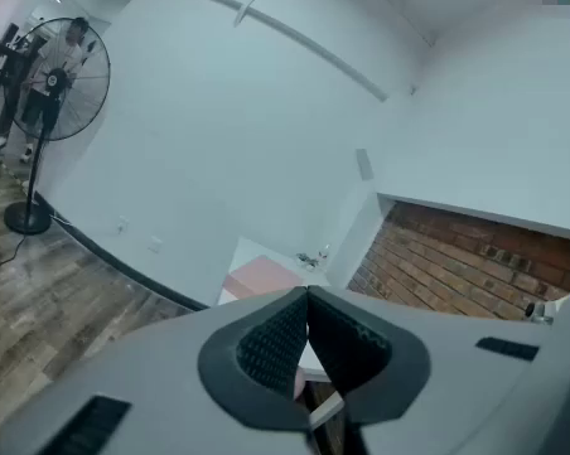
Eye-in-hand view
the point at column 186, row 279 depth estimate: 130.7 cm.
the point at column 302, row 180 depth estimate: 122.1 cm.
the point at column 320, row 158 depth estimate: 119.6 cm.
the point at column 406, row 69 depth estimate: 103.0 cm.
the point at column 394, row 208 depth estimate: 114.3 cm.
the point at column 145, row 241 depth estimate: 119.9 cm.
